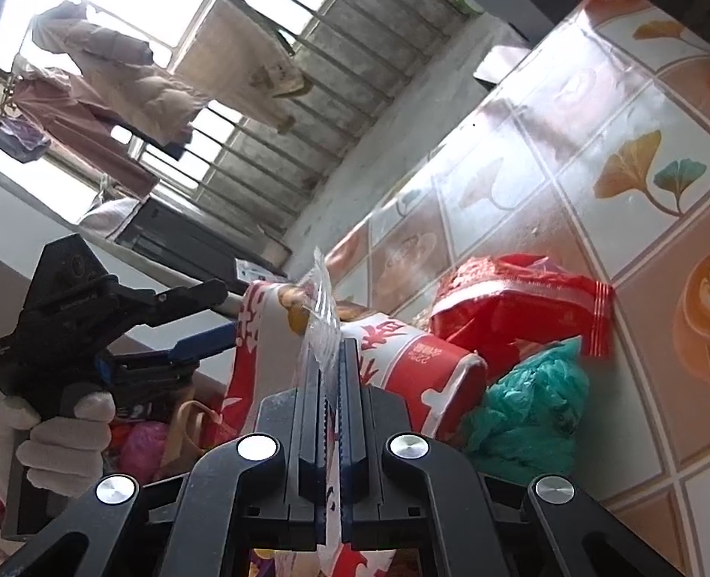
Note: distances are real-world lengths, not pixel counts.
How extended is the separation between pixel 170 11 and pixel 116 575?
257.4 centimetres

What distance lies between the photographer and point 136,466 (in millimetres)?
1283

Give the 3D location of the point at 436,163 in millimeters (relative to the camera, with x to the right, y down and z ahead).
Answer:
(81, -123, 439)

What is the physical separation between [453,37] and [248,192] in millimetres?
1454

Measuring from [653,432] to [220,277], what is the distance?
1824 mm

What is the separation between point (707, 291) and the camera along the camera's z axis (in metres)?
0.159

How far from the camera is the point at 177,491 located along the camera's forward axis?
7.4cm

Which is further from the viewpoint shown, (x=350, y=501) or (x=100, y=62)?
(x=100, y=62)

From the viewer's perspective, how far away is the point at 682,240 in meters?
0.180

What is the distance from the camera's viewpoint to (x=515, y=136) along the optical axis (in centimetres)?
33.9

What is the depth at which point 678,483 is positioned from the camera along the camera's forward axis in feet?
0.446

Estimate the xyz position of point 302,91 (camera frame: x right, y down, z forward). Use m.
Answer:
(-0.262, -0.980, 2.144)

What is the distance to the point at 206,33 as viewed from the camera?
1906mm

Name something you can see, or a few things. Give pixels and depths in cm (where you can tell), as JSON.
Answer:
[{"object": "clear plastic wrapper", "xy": [317, 298]}, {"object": "crumpled green plastic bag", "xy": [528, 404], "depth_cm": 16.9}, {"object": "red packet", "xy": [520, 298], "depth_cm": 21.3}]

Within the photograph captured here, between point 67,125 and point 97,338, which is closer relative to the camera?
point 97,338

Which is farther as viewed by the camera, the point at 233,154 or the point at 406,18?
the point at 233,154

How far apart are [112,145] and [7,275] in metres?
0.938

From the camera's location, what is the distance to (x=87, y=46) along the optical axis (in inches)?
57.01
